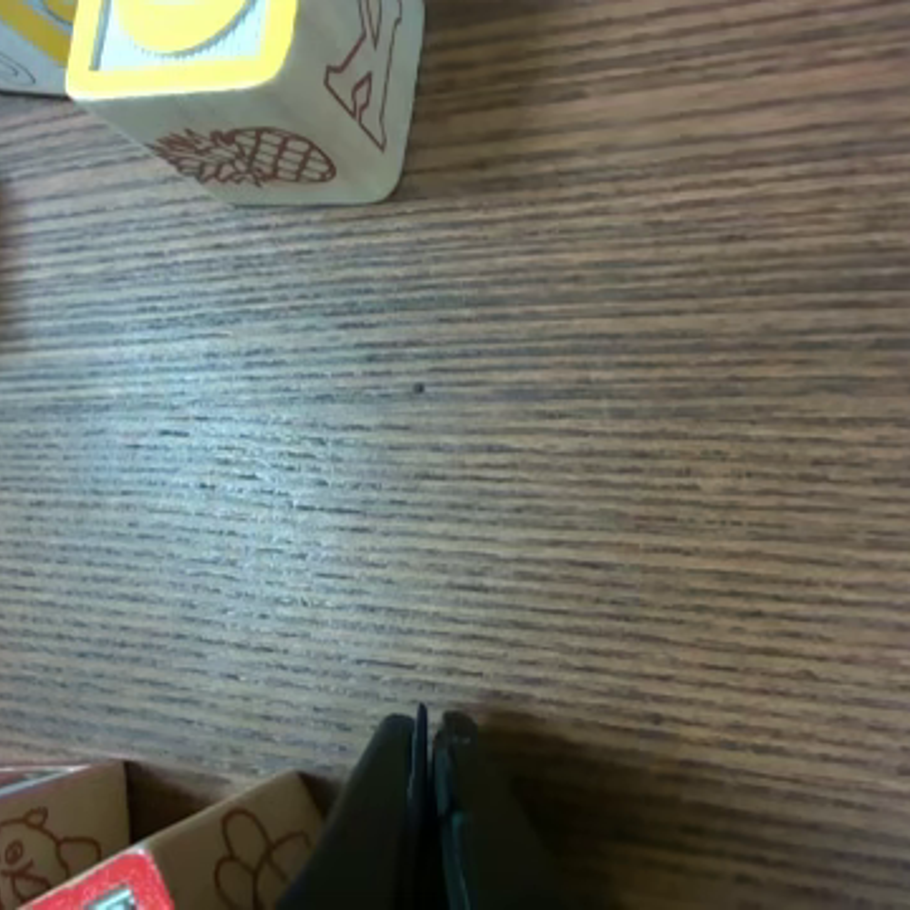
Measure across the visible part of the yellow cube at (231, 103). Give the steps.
Physical size ≈ 4.1 cm
Endpoints: (77, 103), (413, 103)
Apparent size = 413 − 77 = 336 px
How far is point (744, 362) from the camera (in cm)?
9.4
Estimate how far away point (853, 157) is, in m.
0.092
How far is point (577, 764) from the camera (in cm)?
9.5
